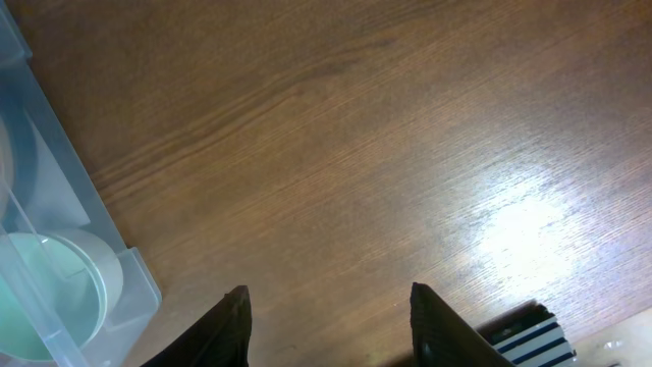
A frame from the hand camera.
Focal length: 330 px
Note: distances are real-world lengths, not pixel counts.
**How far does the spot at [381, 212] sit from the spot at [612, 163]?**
Roughly 23.8 cm.

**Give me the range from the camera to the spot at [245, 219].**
Roughly 33.7 cm.

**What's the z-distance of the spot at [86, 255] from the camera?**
Roughly 30.4 cm.

